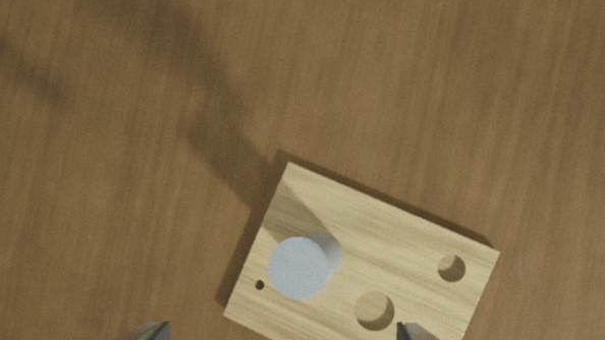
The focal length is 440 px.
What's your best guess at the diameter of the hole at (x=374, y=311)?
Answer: 0.8 inches.
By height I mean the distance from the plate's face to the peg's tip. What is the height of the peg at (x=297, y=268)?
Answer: 2.3 inches.
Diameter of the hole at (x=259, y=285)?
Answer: 0.2 inches.
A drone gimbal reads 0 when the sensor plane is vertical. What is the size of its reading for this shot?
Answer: 78 degrees.
